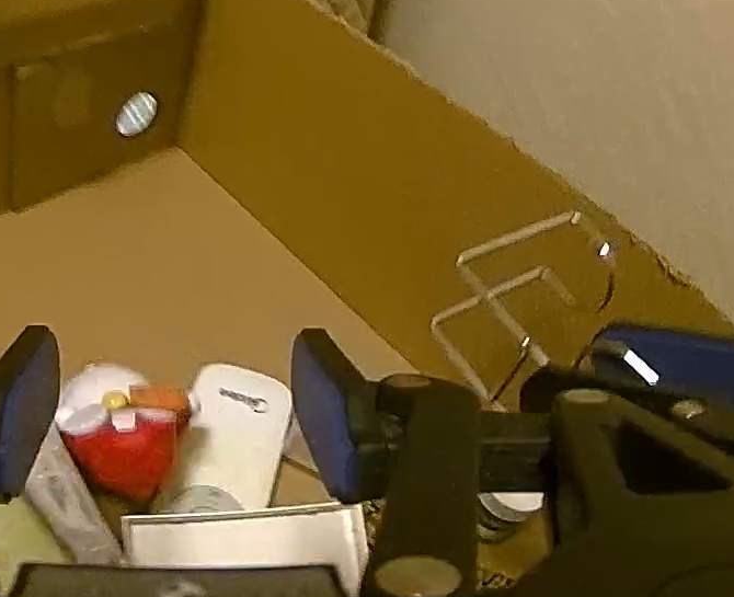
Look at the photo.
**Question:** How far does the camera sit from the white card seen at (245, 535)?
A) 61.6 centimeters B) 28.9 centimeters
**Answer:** B) 28.9 centimeters

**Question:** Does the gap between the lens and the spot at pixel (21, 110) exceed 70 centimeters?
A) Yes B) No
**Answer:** B) No

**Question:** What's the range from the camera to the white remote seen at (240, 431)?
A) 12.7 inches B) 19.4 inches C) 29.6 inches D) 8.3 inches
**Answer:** A) 12.7 inches

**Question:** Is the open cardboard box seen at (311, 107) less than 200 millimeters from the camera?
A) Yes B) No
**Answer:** B) No

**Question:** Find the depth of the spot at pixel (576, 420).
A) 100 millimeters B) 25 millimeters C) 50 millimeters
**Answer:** A) 100 millimeters

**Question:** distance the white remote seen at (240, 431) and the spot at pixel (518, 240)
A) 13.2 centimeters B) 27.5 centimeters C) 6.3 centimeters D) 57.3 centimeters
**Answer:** A) 13.2 centimeters

